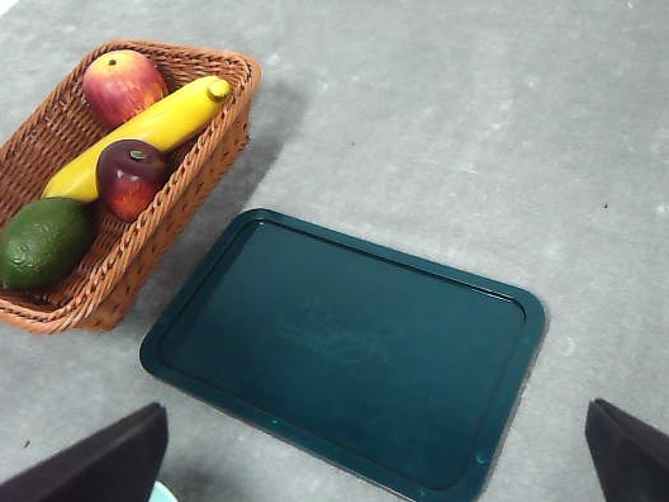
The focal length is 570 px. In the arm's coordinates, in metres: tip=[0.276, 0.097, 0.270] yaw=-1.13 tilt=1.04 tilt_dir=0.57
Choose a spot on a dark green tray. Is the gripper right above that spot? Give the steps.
Dark green tray: at (341, 354)
Where the gripper would land: below the picture
Offset right in the picture ≈ -0.072 m
Offset up in the picture ≈ 0.154 m
Picture right, in the arm's axes = (cos(yaw), sin(yaw)) = (cos(-1.13), sin(-1.13)) = (0.427, -0.904)
Picture up, in the arm's axes = (-sin(yaw), cos(yaw)) = (0.904, 0.427)
Move = offset right · picture right + offset up · picture up = -0.072 · (0.427, -0.904) + 0.154 · (0.904, 0.427) = (0.108, 0.131) m
New position = tip + move = (0.276, 0.097) + (0.108, 0.131) = (0.384, 0.228) m
Distance to move = √(0.108² + 0.131²) = 0.170 m
Lined up (within 0.02 m)? 0.170 ≥ 0.02, so no
